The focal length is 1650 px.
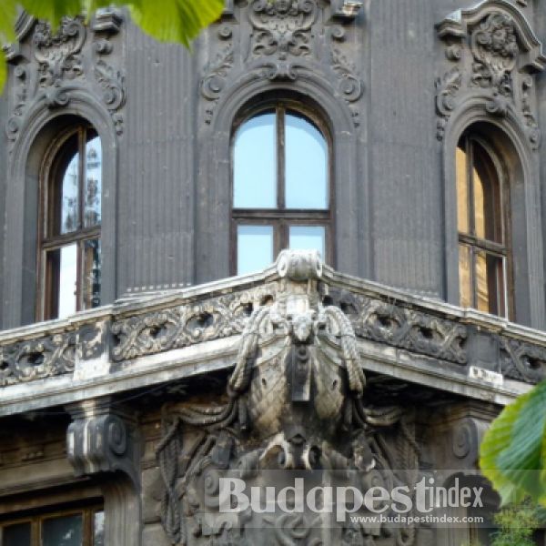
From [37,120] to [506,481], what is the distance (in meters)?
18.5

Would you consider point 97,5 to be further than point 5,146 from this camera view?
No

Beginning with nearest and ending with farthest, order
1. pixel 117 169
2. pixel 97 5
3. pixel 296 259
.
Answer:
pixel 97 5 < pixel 296 259 < pixel 117 169

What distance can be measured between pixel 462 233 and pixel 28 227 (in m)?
5.60

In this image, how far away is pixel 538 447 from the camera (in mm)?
3469

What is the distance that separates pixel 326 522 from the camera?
709 inches

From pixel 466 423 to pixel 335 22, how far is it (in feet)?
17.7

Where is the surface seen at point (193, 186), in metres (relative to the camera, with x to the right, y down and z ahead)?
(-0.98, -1.07, 20.25)

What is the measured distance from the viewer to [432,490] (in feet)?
63.2

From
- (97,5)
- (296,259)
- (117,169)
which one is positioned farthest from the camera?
(117,169)

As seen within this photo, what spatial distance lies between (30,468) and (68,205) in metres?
3.53

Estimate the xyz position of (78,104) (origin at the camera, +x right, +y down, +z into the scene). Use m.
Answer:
(-2.49, -2.16, 21.14)

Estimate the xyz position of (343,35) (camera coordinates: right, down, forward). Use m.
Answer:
(0.89, -3.00, 20.78)

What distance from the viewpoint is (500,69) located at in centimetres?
2172

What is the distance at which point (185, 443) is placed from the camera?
62.0 feet

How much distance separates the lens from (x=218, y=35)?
20.7m

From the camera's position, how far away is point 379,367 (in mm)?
18047

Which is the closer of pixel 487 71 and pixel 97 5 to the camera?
pixel 97 5

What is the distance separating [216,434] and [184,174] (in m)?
3.49

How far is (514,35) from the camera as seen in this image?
21781mm

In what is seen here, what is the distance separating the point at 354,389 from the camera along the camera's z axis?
17.4 meters

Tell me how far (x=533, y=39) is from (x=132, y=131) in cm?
556

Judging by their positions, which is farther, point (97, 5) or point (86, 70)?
point (86, 70)
